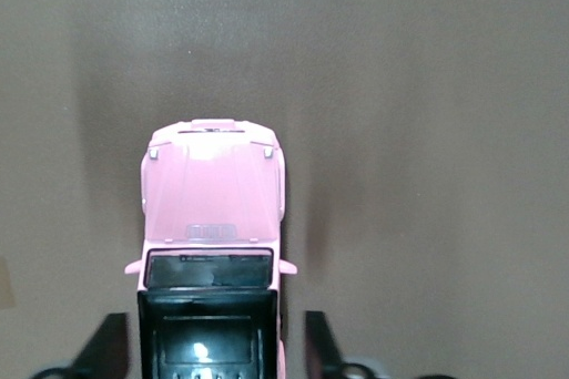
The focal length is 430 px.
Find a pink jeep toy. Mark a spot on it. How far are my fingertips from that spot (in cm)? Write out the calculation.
Where the fingertips would meet: pixel (217, 331), depth ≈ 16.4 cm
Pink jeep toy: pixel (210, 268), depth ≈ 13.4 cm
Forward = object depth − fingertip depth = 13.4 − 16.4 = -3.0 cm
Right of the fingertips ≈ 0.0 cm
Down from the fingertips ≈ -3.1 cm
Total distance = √(forward² + right² + down²) = √((-3.0)² + 0.0² + (-3.1)²) = 4.3 cm
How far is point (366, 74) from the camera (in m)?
0.168
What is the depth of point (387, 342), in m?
0.183
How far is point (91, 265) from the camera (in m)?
0.179
